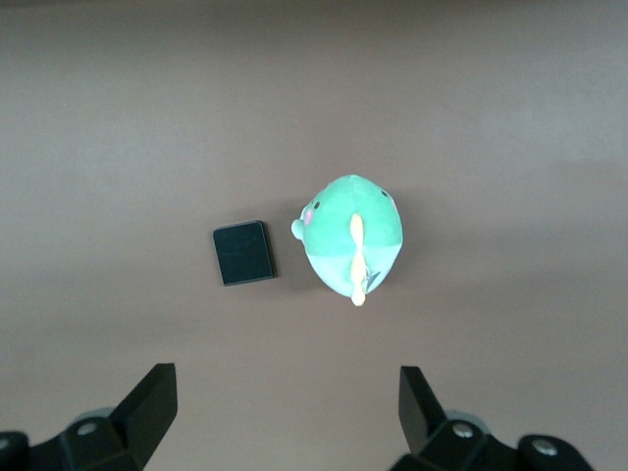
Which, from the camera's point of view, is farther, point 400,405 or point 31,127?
point 31,127

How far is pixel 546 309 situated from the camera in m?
0.548

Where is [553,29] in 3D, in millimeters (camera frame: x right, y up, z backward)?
(314, 274, -497)

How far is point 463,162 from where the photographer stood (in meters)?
0.522

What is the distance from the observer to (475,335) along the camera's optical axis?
1.820 feet

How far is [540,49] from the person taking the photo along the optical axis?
19.71 inches

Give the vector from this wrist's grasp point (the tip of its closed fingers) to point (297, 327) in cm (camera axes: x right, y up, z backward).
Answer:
(-1.7, -7.3, -39.5)

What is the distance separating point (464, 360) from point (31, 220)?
26.15 inches

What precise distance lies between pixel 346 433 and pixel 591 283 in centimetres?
42.2

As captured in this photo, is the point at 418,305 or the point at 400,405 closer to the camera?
the point at 400,405

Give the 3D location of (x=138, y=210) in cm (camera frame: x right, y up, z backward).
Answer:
(-25.3, 3.8, -53.9)

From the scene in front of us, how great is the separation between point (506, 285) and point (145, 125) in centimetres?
55.8

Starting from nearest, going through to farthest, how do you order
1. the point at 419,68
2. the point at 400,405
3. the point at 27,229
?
the point at 400,405 → the point at 419,68 → the point at 27,229

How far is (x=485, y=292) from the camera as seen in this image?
0.546m

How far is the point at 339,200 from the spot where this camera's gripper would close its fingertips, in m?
0.229

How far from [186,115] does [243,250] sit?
0.202m

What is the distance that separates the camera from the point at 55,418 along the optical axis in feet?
1.917

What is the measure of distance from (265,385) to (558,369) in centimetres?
43.8

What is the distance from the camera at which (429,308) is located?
551 millimetres

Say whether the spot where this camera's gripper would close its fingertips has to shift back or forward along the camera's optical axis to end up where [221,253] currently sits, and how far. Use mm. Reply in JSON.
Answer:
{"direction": "forward", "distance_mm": 373}

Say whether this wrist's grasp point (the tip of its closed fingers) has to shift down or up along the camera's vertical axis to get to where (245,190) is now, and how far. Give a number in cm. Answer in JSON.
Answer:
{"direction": "up", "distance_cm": 12.4}

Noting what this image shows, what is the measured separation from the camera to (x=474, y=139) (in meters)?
0.518

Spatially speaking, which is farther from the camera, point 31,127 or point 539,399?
point 539,399

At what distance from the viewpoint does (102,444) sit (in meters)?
0.101

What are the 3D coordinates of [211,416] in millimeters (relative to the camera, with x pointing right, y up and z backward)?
(-161, -276, -580)

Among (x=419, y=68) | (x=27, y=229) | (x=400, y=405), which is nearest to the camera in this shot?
(x=400, y=405)

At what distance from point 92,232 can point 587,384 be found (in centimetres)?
76.2
